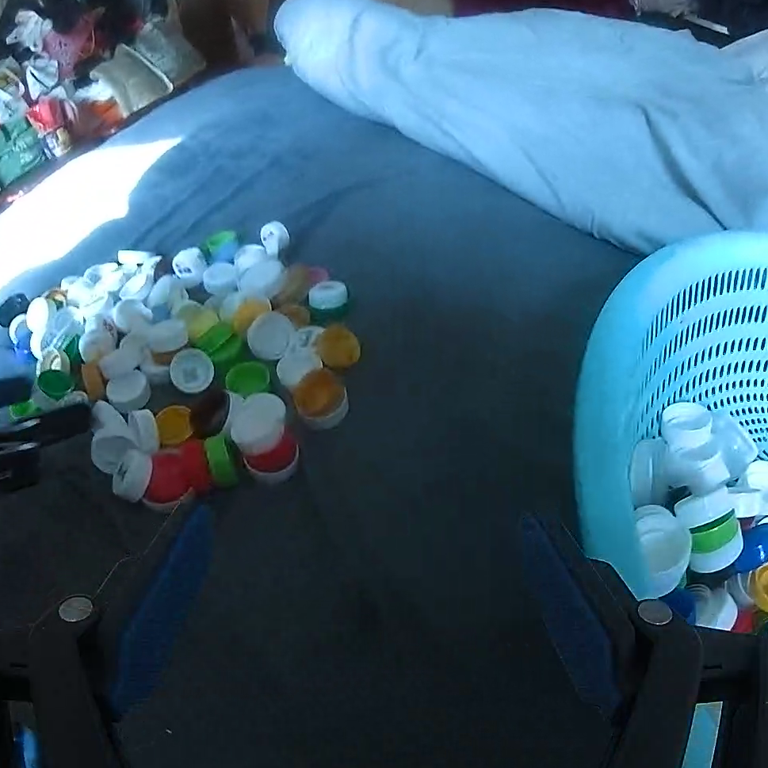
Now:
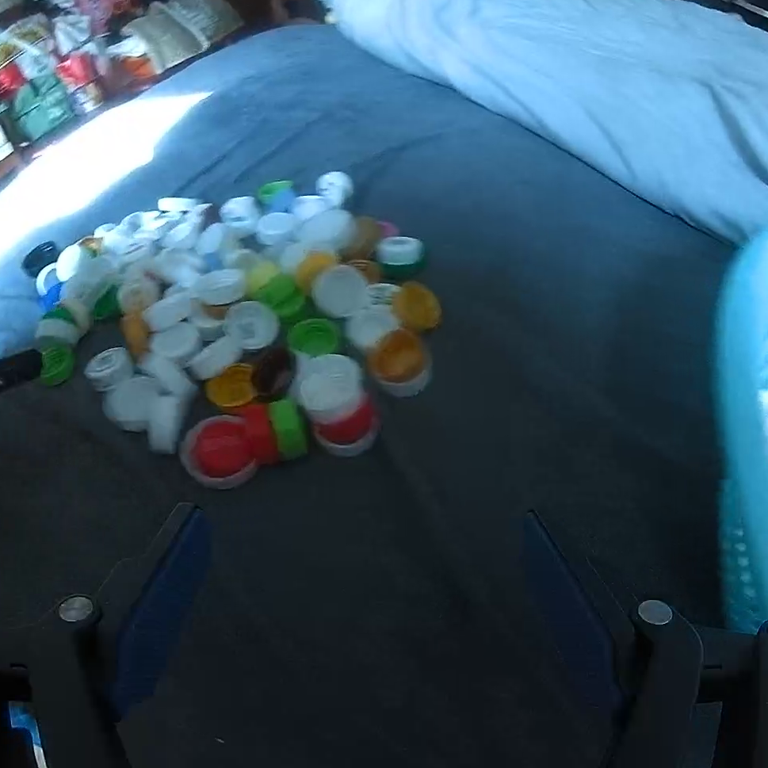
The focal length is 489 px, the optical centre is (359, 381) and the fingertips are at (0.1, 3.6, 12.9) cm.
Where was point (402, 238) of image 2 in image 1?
[331, 282]
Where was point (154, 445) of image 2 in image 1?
[106, 477]
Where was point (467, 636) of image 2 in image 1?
[373, 639]
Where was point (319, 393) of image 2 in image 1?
[248, 429]
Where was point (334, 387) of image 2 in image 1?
[261, 422]
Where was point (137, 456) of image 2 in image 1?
[93, 487]
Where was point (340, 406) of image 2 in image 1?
[265, 440]
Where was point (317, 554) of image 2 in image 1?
[244, 567]
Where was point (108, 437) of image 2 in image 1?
[70, 471]
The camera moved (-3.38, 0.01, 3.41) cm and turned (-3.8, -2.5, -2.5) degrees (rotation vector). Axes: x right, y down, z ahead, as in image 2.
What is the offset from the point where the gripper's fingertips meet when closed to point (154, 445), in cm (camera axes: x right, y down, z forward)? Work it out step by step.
Same point in image 1: (106, 477)
Lens distortion: too large to triangulate
Estimated depth ≈ 24.3 cm
Right of the camera ≈ -11.0 cm
Down from the camera ≈ 3.4 cm
From the fingertips = (right, down, depth) - fingertips = (-11.0, 3.4, 24.3) - (0.1, 3.6, 12.9) = (-11.1, -0.2, 11.4) cm
Between the fingers? no
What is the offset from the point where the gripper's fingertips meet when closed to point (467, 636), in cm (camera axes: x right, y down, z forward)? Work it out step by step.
Same point in image 1: (373, 639)
Lens distortion: too large to triangulate
Estimated depth ≈ 18.1 cm
Right of the camera ≈ 4.5 cm
Down from the camera ≈ 10.6 cm
From the fingertips = (right, down, depth) - fingertips = (4.5, 10.6, 18.1) - (0.1, 3.6, 12.9) = (4.4, 7.0, 5.2) cm
Between the fingers? no
